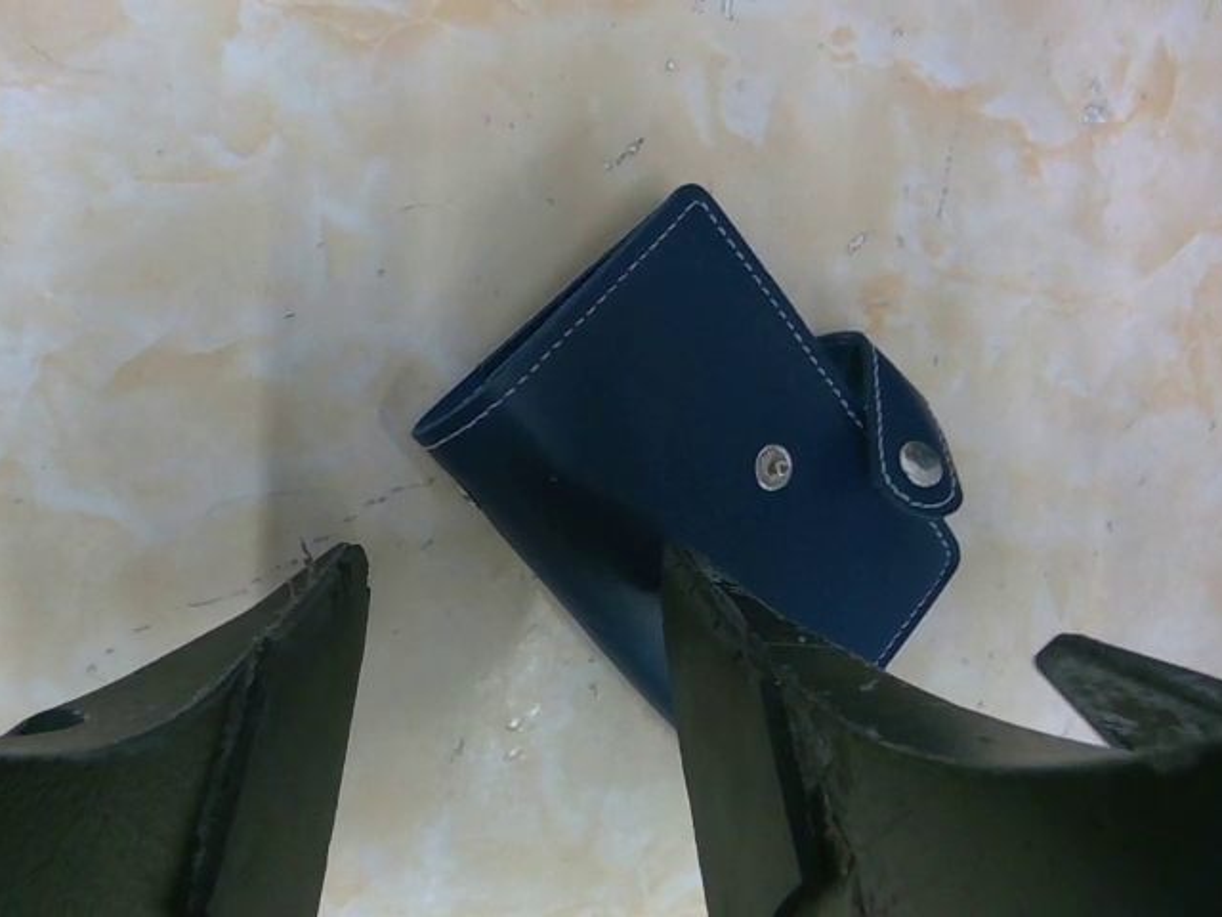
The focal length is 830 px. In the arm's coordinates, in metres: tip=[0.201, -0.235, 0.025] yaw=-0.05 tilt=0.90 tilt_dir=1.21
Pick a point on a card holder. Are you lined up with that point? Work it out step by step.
Card holder: pixel (661, 421)
Spot straight below the gripper: (483, 555)
Offset right in the picture ≈ 0.027 m
Offset up in the picture ≈ 0.026 m
Picture right, in the arm's axes = (cos(yaw), sin(yaw)) = (cos(-0.05), sin(-0.05)) = (0.999, -0.050)
Picture up, in the arm's axes = (-sin(yaw), cos(yaw)) = (0.050, 0.999)
Move = offset right · picture right + offset up · picture up = 0.027 · (0.999, -0.050) + 0.026 · (0.050, 0.999) = (0.028, 0.025) m
New position = tip + move = (0.201, -0.235) + (0.028, 0.025) = (0.229, -0.210) m
Length of the move = √(0.028² + 0.025²) = 0.038 m
Lined up (within 0.02 m)? 0.038 ≥ 0.02, so no
